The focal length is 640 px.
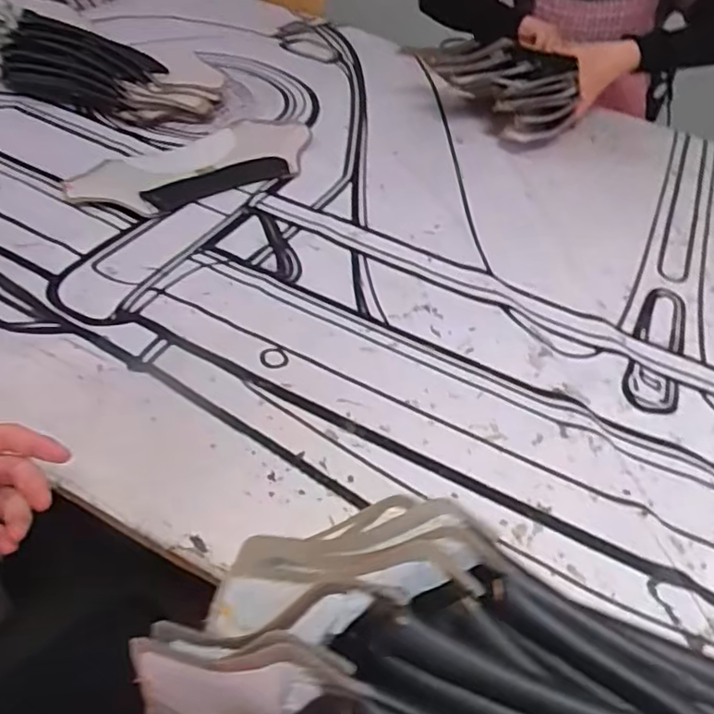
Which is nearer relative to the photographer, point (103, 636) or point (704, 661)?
point (704, 661)

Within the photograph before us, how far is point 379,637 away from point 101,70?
103.8 cm

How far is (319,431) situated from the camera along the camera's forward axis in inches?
25.01

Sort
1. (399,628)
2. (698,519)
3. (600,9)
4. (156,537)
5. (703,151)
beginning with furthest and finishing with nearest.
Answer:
(600,9) → (703,151) → (698,519) → (156,537) → (399,628)

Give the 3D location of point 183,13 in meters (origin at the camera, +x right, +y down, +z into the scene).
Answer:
(-0.418, -0.828, 1.537)

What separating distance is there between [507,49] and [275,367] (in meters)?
0.801

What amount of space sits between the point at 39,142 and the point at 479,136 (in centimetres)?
76.2

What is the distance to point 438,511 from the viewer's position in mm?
304

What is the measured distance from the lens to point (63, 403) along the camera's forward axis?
618 mm

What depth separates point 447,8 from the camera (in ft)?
5.551

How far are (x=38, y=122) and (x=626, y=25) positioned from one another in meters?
1.314

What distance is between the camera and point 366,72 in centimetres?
151.3

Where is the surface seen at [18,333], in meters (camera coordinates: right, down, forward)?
(-0.350, -0.024, 0.668)

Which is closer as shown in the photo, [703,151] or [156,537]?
[156,537]

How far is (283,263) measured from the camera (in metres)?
0.826

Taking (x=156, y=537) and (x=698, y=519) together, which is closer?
(x=156, y=537)

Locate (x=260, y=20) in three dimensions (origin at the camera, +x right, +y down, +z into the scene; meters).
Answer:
(-0.246, -0.853, 1.617)

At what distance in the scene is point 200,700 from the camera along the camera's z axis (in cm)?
27.2

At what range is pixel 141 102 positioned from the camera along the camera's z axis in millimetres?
1024

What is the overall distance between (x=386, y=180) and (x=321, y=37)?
0.800m

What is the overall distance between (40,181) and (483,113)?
32.73 inches

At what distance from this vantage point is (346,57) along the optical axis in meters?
1.495

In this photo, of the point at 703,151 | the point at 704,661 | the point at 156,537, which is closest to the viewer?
the point at 704,661
